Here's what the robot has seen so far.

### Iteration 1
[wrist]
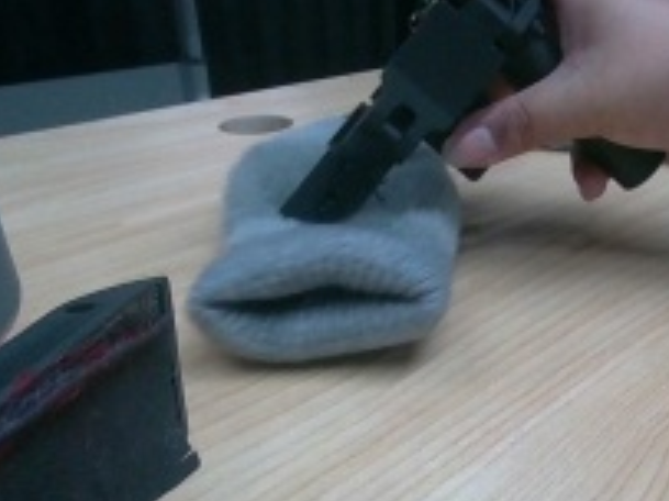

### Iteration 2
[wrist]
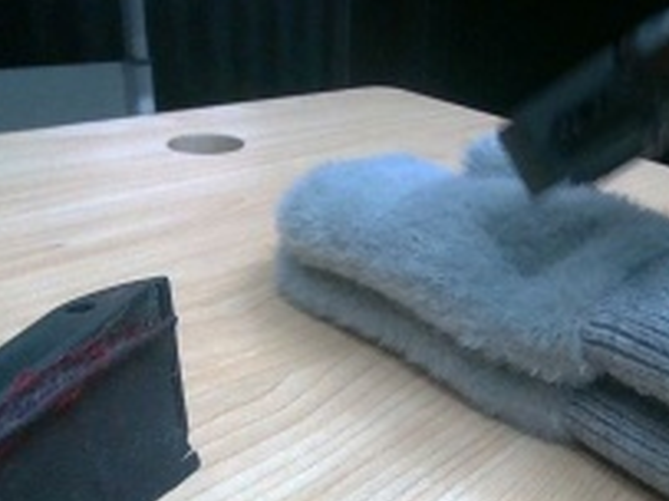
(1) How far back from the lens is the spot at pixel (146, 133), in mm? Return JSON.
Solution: {"value_mm": 534}
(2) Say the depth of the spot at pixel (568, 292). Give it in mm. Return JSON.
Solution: {"value_mm": 204}
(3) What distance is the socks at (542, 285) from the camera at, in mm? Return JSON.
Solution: {"value_mm": 212}
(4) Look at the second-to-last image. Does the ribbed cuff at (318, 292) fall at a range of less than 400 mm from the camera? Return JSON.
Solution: {"value": true}
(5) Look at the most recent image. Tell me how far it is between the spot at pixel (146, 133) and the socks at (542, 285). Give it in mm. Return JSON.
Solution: {"value_mm": 385}
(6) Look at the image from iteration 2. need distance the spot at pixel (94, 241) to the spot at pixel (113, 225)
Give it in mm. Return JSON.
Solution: {"value_mm": 22}
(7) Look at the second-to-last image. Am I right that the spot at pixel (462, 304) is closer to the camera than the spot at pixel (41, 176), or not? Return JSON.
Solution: {"value": true}
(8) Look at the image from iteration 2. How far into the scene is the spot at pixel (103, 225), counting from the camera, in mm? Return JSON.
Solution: {"value_mm": 379}
